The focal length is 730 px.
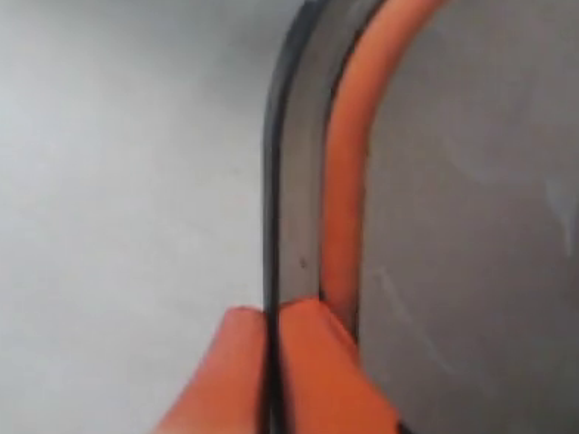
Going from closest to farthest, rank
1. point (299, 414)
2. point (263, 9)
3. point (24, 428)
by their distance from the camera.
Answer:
point (299, 414), point (24, 428), point (263, 9)

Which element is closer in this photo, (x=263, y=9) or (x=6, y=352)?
(x=6, y=352)

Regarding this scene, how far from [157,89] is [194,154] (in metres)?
0.02

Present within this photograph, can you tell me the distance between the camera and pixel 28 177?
0.621 ft

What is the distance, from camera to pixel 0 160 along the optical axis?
18.9cm

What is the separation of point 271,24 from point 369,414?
0.15 meters

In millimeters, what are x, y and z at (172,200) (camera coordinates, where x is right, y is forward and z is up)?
(-32, 195, 5)

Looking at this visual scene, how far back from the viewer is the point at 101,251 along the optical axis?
0.19 meters

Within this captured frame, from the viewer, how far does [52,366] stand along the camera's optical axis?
0.594 feet

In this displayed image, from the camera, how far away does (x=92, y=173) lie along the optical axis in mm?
193

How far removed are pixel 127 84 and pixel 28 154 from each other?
0.107 feet

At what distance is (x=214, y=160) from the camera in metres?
0.20

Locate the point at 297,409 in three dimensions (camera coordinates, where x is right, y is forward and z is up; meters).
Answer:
(0.001, 0.087, -0.022)

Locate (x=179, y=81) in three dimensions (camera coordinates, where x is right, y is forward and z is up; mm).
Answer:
(-31, 204, 38)

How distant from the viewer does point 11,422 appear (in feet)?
0.58

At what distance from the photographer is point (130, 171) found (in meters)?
0.20

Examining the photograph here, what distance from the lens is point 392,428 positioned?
0.270ft

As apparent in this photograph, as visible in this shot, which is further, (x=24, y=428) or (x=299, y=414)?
(x=24, y=428)

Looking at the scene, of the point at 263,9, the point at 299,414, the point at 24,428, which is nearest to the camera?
the point at 299,414

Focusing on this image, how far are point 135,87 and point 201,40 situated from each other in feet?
0.08

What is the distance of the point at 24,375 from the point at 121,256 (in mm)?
36

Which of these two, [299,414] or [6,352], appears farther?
[6,352]
